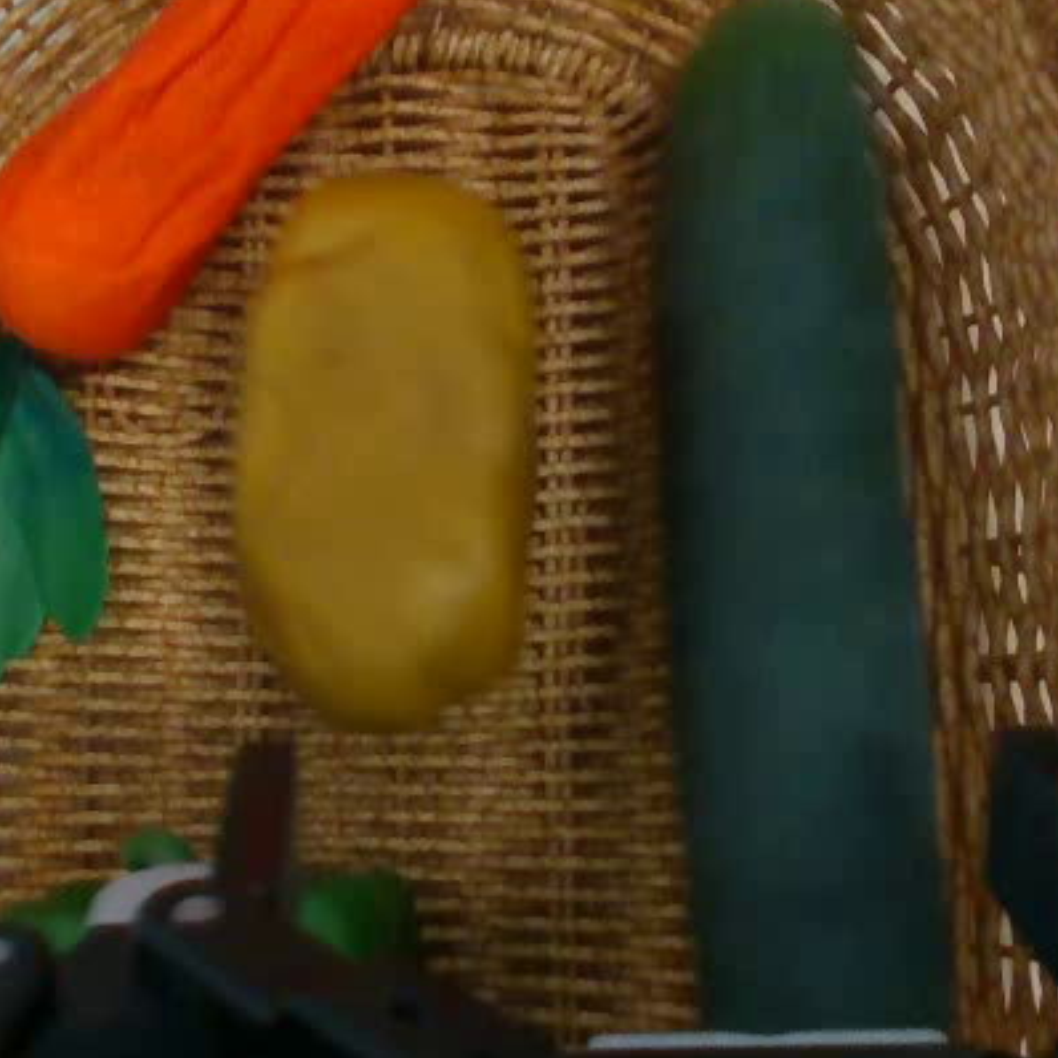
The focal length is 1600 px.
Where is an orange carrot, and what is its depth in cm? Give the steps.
Pixel: (99, 219)
Edge pixels: (122, 65), (259, 174)
Size in pixels = √((259 - 122)² + (174 - 65)²) = 175 px
Physical size ≈ 2.9 cm
Distance from the camera = focal length × physical size / size in pixels = 1600 × 2.9 / 175 = 26.5 cm
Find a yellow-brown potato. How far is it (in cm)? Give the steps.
Pixel: (389, 362)
Edge pixels: (385, 176), (385, 729)
Size in pixels = 729 - 176 = 553 px
Physical size ≈ 9.3 cm
Distance from the camera = focal length × physical size / size in pixels = 1600 × 9.3 / 553 = 26.9 cm
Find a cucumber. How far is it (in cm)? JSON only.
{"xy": [796, 631], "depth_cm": 23.3}
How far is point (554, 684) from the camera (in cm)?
28.5
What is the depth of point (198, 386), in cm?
31.5
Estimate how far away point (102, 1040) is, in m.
0.13
